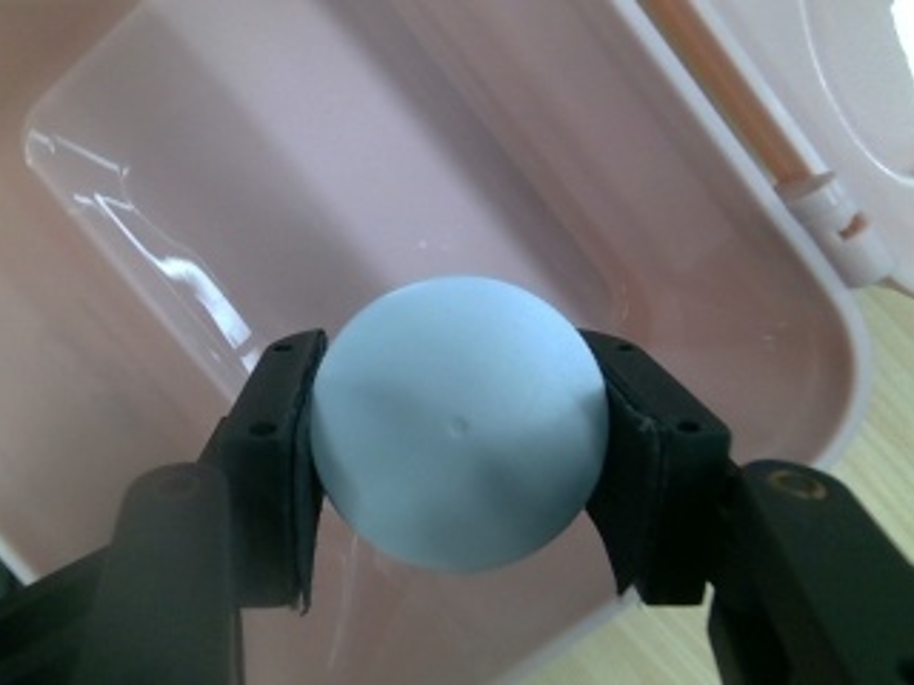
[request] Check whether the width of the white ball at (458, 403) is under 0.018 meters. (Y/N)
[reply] N
